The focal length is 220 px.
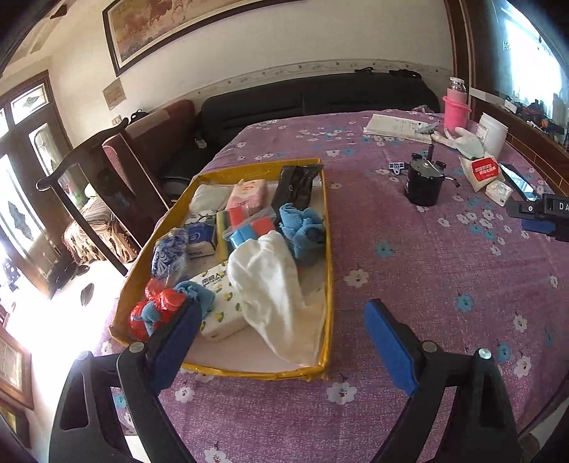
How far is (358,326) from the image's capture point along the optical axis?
0.594 ft

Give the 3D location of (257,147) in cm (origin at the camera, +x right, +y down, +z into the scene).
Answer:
(-6.9, -24.2, 54.1)

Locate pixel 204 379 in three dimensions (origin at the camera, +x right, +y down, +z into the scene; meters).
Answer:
(-0.073, 0.129, 0.163)

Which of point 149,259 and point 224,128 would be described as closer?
point 149,259

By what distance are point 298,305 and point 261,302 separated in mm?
32

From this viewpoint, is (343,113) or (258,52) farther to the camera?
(258,52)

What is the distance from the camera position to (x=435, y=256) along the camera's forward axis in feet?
0.701

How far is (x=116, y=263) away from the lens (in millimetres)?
612

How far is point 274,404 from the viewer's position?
140mm

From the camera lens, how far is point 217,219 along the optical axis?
11.37 inches

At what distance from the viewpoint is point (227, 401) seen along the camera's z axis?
0.144 metres

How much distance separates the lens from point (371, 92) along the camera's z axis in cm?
121.8

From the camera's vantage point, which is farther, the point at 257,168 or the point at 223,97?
the point at 223,97

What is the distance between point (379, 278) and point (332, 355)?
0.314 ft

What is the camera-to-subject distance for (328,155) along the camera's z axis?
1.378 feet

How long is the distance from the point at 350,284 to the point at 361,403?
0.120 m

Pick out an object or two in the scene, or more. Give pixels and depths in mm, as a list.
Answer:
- red bag [171,298]: 161 mm
- wooden chair [103,178]: 566 mm
- white cloth [270,285]: 182 mm
- pink pack [247,194]: 325 mm
- yellow tray [329,271]: 182 mm

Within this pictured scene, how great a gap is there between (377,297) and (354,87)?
159.0cm
